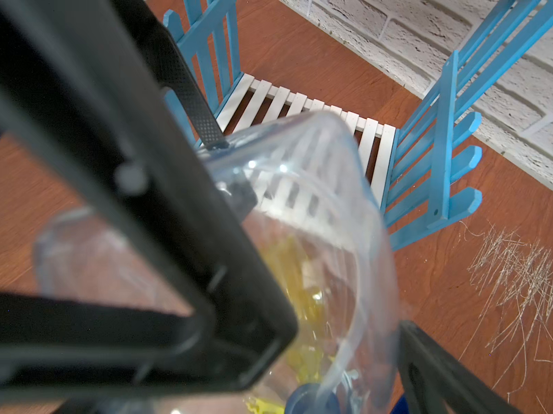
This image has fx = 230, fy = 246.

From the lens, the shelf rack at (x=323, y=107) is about 40.1 centimetres away.
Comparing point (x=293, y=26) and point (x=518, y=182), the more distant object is point (x=293, y=26).
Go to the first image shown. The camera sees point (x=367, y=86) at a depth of 44.2 centimetres.
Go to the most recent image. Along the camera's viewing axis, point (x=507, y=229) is 34.7 centimetres out.
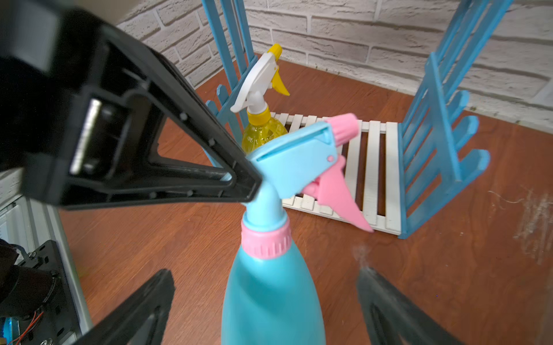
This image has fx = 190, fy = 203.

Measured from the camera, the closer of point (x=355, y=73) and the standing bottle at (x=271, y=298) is the standing bottle at (x=271, y=298).
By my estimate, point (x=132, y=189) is 8.5 centimetres from the camera.
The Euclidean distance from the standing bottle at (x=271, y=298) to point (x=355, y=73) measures 58.8 centimetres.
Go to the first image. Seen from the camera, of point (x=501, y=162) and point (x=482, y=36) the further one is point (x=501, y=162).
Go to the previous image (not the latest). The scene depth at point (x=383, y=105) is 42.7 centimetres.
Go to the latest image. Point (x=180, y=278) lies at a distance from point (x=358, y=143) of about 39.5 centimetres.
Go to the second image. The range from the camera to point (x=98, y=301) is 31.7 centimetres.
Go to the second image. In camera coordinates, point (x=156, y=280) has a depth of 8.1 centimetres.
